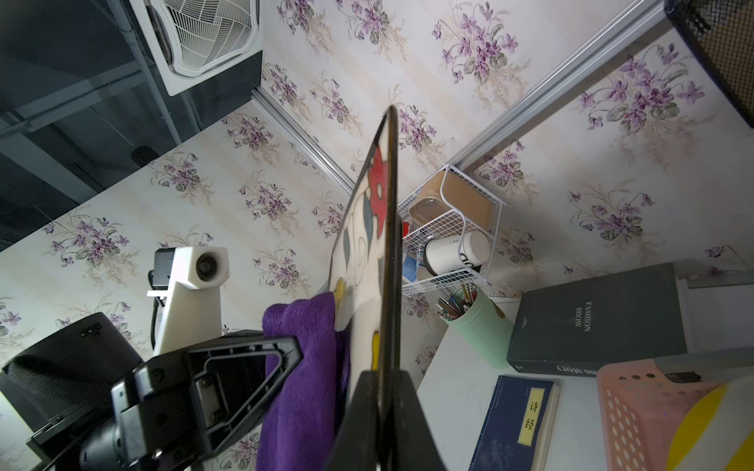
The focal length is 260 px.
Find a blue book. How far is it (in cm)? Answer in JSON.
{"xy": [517, 429], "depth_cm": 47.1}
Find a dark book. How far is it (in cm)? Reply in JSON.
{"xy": [590, 322], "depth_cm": 46.9}
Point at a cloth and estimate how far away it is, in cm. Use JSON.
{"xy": [304, 414], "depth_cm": 15.8}
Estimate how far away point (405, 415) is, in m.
0.071
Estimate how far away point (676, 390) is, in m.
0.325
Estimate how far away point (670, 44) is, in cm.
32.2
